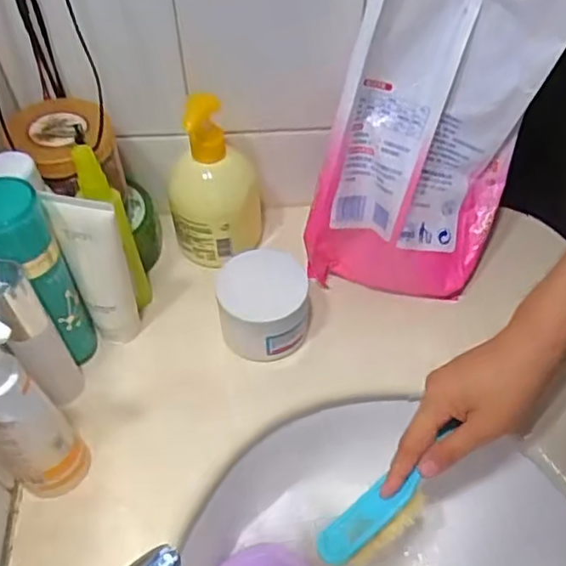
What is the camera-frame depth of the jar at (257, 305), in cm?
53.3
